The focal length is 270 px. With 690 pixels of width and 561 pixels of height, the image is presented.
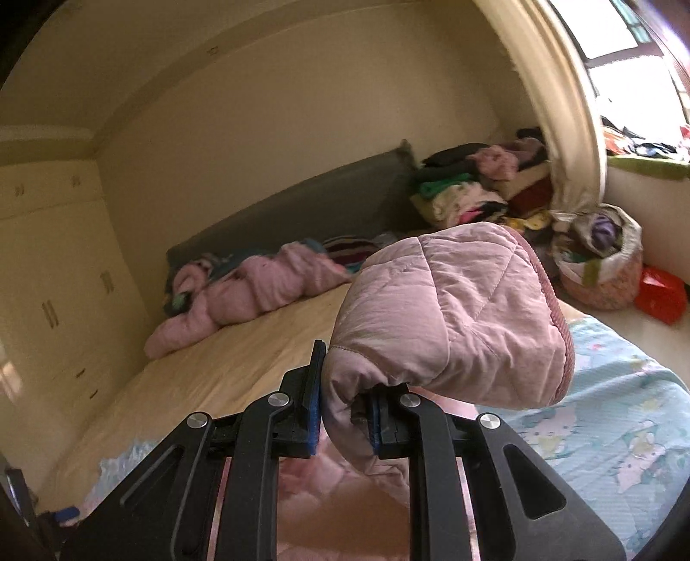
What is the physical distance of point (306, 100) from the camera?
1.811m

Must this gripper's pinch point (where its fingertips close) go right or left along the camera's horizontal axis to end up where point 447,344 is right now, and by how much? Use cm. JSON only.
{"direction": "right", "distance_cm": 3.5}

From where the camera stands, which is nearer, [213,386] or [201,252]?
[213,386]

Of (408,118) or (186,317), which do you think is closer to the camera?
(186,317)

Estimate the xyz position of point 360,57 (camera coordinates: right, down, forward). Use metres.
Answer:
(0.154, -1.958, 1.675)

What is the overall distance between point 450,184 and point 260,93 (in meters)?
1.764

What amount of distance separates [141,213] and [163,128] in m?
0.903

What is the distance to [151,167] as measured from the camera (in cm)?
194.6

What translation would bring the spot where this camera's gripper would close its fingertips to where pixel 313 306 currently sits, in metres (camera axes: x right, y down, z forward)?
(-0.134, 0.067, 1.049)

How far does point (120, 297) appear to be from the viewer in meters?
2.003

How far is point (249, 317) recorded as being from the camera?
1348 mm

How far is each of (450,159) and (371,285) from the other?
159.5 cm

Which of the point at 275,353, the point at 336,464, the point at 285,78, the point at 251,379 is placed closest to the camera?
the point at 336,464

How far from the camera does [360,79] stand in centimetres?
174.5

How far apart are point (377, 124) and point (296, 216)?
1.011 metres

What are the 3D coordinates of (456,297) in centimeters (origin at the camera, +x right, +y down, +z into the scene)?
(4.8, 0.6, 10.4)

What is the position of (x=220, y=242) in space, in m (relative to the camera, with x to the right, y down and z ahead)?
(-0.992, -0.331, 1.962)

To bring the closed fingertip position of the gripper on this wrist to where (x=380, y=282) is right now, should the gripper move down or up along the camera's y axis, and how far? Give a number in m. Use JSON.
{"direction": "up", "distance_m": 0.037}

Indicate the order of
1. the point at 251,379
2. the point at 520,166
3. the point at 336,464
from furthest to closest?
the point at 520,166, the point at 251,379, the point at 336,464

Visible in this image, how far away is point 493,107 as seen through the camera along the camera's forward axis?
1703 mm

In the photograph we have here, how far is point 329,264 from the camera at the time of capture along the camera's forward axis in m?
1.217

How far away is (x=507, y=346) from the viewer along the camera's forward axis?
86 mm

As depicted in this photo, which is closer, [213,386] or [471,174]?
[213,386]

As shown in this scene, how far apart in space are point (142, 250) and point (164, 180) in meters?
0.779

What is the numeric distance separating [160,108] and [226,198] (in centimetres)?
137.8

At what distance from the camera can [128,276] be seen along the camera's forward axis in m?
2.177

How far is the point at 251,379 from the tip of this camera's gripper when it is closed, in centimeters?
73.6
